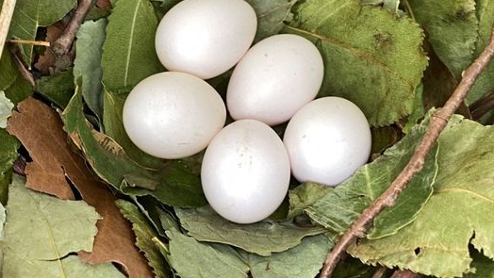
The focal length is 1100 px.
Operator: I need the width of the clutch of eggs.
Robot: Approximately 49 mm
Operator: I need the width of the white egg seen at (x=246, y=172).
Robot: Approximately 19 mm
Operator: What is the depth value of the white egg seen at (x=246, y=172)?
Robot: Approximately 228 mm
